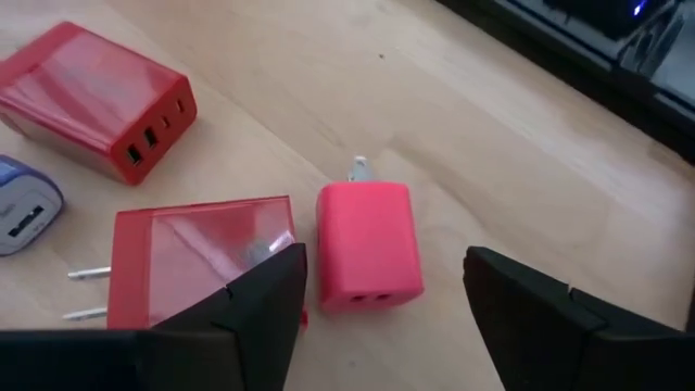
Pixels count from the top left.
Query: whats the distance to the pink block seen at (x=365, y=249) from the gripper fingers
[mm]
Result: 6 mm.
